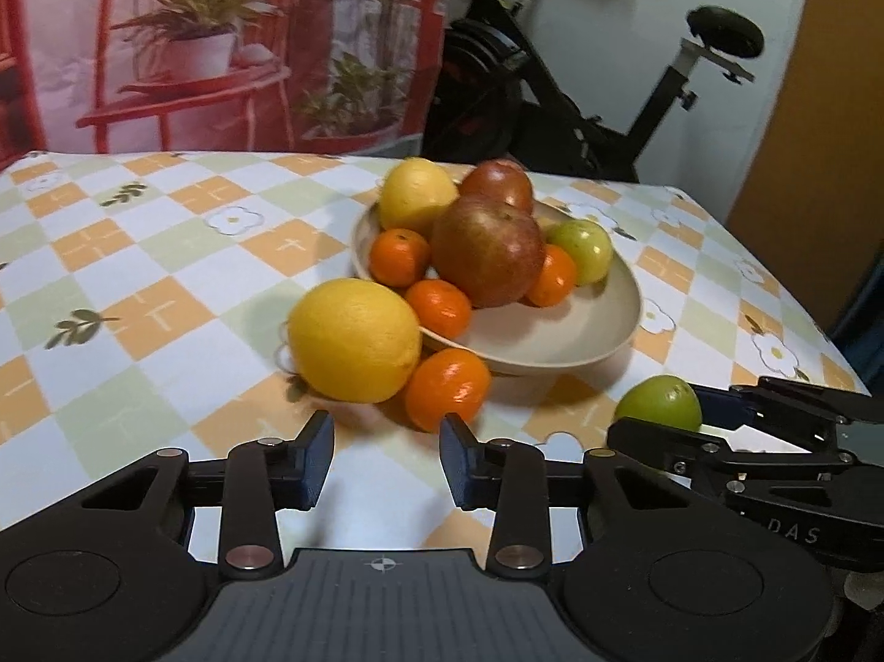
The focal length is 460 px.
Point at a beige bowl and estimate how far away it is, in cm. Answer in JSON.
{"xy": [590, 329], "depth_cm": 27.4}
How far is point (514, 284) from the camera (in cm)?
24.0
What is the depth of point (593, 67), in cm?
118.3
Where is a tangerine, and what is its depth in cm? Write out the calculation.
Pixel: (447, 389)
Opposite edges: (423, 431), (469, 352)
Size in pixels = √((469 - 423)² + (431 - 352)²) = 91 px
Actual size ≈ 4.1 cm
Distance = focal length × actual size / size in pixels = 460 × 4.1 / 91 = 20.7 cm
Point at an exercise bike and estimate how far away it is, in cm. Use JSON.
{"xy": [542, 76], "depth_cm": 107.6}
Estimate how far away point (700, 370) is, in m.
0.263
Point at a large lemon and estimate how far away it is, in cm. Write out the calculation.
Pixel: (354, 338)
Opposite edges: (286, 335), (421, 346)
Size in pixels = √((421 - 286)² + (346 - 335)²) = 135 px
Actual size ≈ 6.0 cm
Distance = focal length × actual size / size in pixels = 460 × 6.0 / 135 = 20.4 cm
